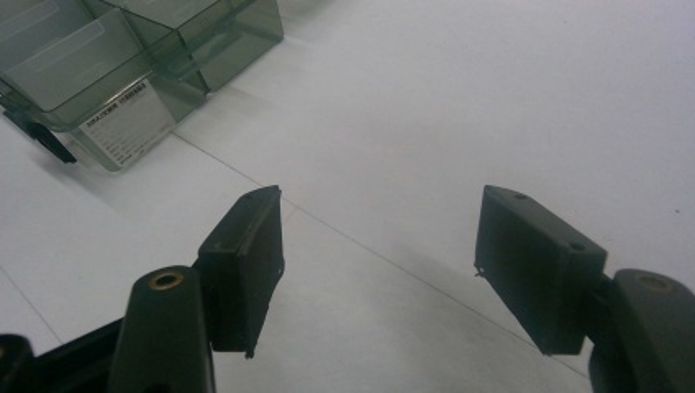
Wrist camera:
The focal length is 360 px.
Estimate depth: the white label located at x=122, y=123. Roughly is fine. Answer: Approximately 0.16 meters.
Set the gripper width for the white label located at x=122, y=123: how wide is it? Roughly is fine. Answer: Approximately 0.03 meters.
